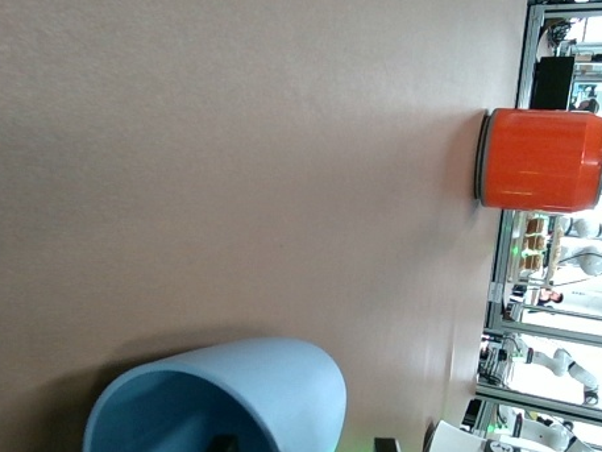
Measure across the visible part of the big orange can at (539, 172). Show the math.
Real span ~ 17.0 cm
Opposite edges: (537, 210), (545, 111)
Span in pixels = sqrt((545 - 537)**2 + (210 - 111)**2) = 99 px
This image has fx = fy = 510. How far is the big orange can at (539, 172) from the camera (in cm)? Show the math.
Distance from the camera = focal length * real span / span in pixels = 510 * 17.0 / 99 = 87.6 cm
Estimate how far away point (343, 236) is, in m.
0.38
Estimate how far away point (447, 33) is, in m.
0.58
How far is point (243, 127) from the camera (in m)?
0.24
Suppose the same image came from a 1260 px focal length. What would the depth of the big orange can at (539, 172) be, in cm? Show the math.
Distance from the camera = focal length * real span / span in pixels = 1260 * 17.0 / 99 = 216.4 cm
